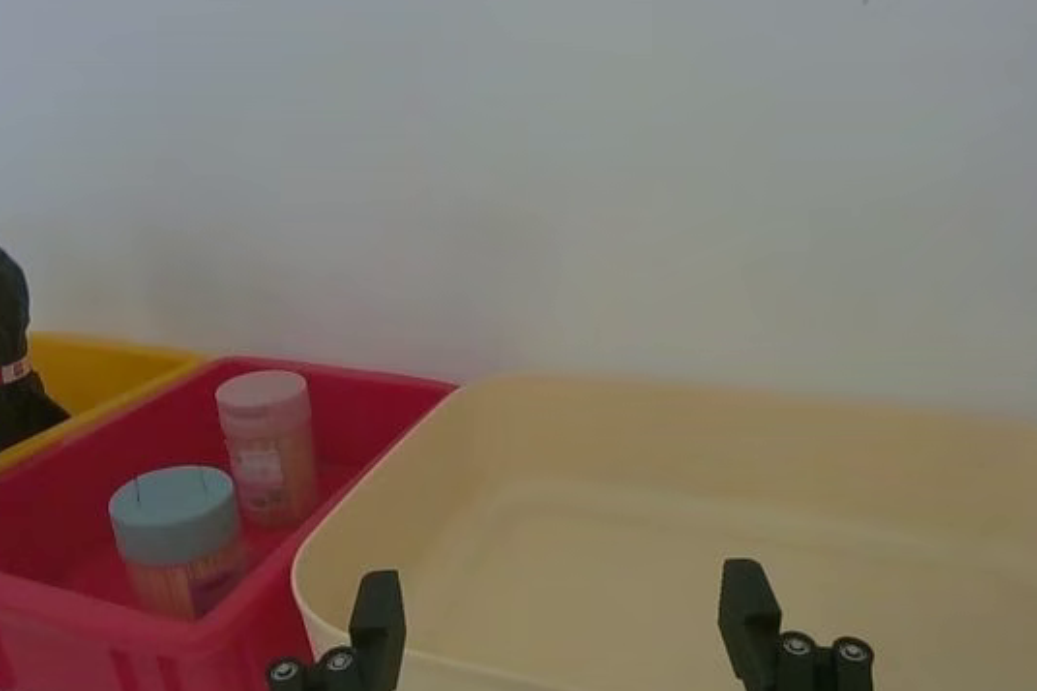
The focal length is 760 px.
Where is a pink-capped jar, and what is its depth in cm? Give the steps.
Location: (264, 405)
Opposite edges: (258, 371), (283, 526)
Apparent span = sqrt((283 - 258)**2 + (526 - 371)**2) = 157 px
True span ~ 9.0 cm
Depth = focal length * true span / apparent span = 760 * 9.0 / 157 = 43.6 cm
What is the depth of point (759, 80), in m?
0.373
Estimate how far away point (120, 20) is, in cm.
44.7
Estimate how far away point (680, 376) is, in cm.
45.2
